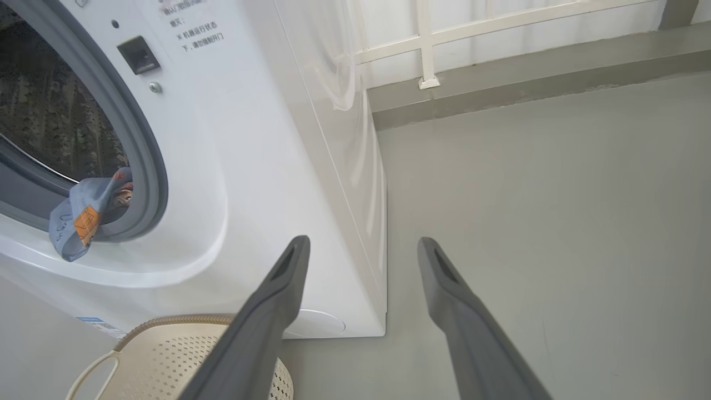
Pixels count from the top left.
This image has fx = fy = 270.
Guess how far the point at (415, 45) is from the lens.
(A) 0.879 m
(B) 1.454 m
A
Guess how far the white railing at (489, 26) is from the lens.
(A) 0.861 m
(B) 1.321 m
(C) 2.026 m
A
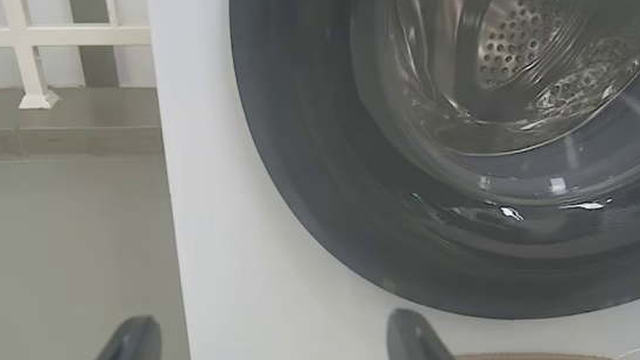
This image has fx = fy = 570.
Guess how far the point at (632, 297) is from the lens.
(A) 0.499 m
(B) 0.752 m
A
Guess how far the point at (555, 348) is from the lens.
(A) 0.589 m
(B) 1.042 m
A
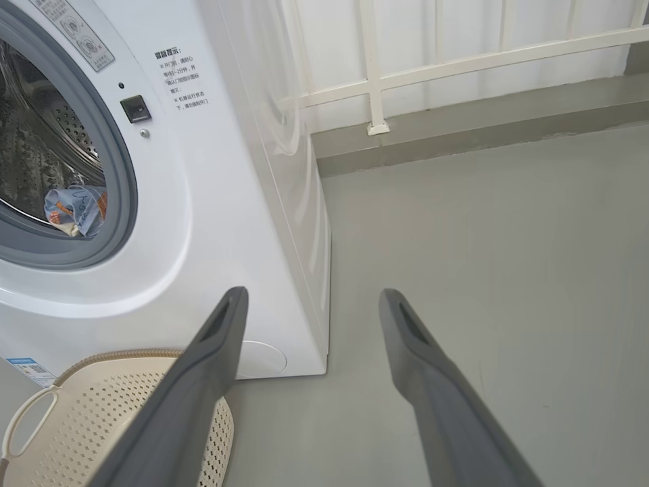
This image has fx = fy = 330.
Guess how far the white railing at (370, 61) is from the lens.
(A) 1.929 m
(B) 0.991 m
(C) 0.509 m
B
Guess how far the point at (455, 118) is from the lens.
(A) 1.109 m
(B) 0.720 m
A
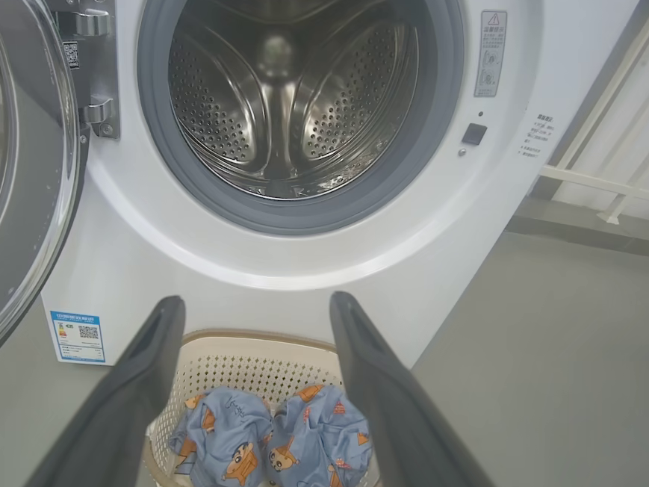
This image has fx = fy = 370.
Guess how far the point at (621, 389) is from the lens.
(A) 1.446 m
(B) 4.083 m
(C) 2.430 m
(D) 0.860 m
D
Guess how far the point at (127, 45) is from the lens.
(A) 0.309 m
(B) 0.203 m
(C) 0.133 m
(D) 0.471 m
A
